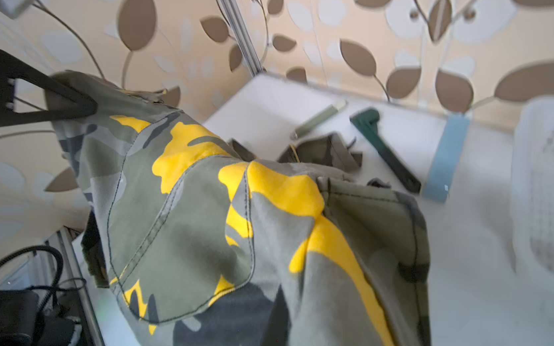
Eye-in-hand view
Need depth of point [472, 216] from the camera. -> Roughly 326mm.
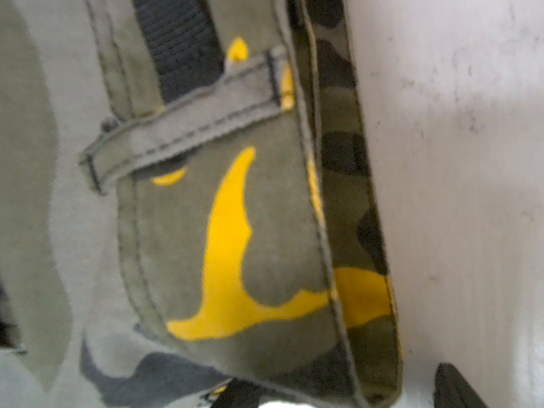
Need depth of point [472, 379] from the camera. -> Roughly 82mm.
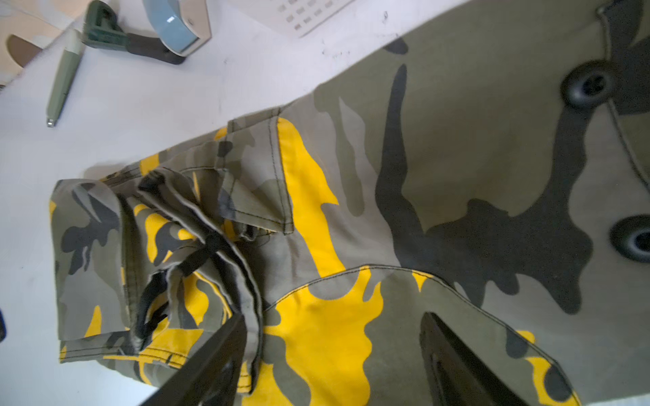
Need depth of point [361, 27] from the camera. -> Roughly 194mm.
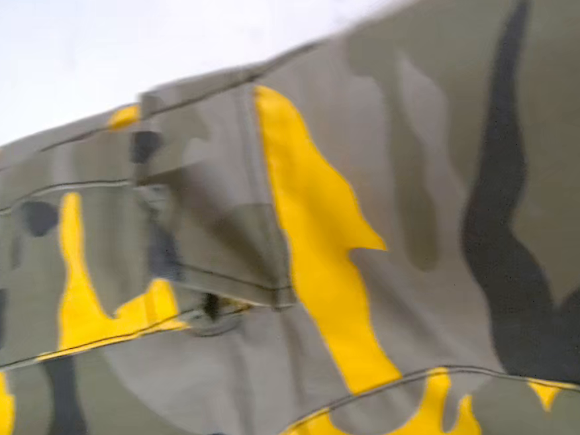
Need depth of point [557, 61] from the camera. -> Roughly 143mm.
